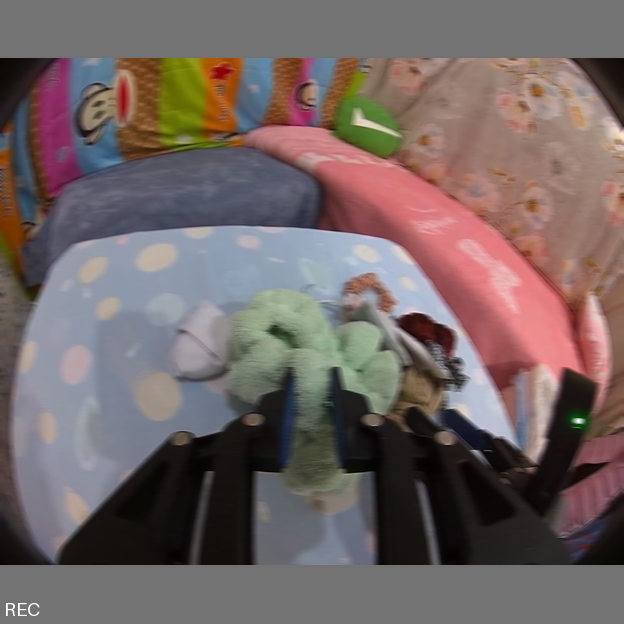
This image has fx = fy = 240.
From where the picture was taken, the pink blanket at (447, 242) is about 46.8 cm away.
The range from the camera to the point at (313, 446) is 10.9 cm.
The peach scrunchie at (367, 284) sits 32.6 cm from the camera.
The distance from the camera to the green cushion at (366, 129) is 86.7 cm.
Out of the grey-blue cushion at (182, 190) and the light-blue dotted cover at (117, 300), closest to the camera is the light-blue dotted cover.
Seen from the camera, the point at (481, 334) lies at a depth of 42.7 cm.
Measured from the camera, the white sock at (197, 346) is 18.5 cm away.
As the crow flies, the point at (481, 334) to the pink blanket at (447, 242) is 22.0 cm.
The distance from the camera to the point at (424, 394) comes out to 20.9 cm.
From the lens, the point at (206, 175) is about 50.0 cm away.
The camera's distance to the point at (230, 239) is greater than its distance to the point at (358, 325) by 13.3 cm.
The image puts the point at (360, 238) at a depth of 44.3 cm.
